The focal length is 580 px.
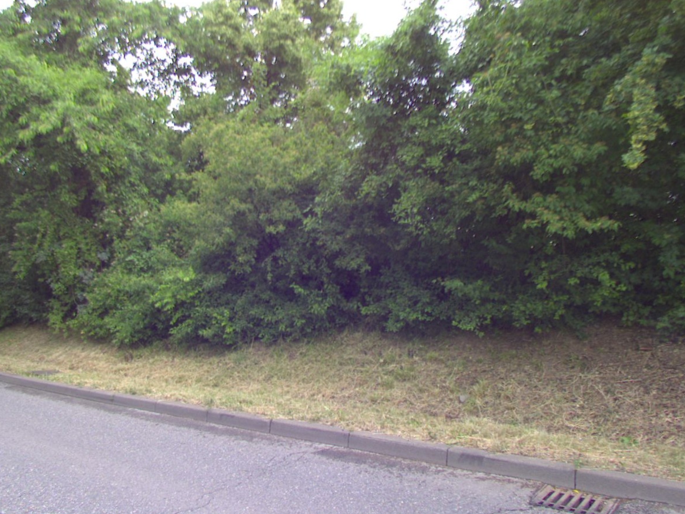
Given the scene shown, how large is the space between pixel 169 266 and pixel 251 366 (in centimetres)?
337

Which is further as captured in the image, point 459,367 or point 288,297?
point 288,297

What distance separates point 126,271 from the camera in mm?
12116

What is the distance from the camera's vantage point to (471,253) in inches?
318

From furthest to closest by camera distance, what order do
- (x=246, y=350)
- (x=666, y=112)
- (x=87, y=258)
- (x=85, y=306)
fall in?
(x=85, y=306)
(x=87, y=258)
(x=246, y=350)
(x=666, y=112)

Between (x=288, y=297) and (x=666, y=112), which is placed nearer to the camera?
(x=666, y=112)

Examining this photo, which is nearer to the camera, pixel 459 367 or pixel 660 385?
pixel 660 385

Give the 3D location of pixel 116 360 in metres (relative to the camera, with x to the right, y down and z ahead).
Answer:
(-4.49, 1.99, 10.98)

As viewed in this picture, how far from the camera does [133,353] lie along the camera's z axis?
35.5ft

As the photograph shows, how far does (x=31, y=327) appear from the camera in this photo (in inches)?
612

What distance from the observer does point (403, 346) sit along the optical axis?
827cm

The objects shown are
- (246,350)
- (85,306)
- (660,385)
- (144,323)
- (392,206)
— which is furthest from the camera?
(85,306)

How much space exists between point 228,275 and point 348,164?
296 centimetres

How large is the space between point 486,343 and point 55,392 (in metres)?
6.51

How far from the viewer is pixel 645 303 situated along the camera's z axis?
729cm

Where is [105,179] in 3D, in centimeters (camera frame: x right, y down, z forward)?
(-534, -172, 1264)

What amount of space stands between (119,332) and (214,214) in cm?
381

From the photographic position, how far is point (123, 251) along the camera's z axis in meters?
12.5

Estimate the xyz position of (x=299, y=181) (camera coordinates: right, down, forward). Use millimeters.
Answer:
(-649, -1074, 8622)

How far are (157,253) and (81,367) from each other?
287cm

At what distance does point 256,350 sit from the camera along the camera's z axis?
953cm

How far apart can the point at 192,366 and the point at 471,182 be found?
17.5 ft

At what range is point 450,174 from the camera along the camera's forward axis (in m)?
7.55
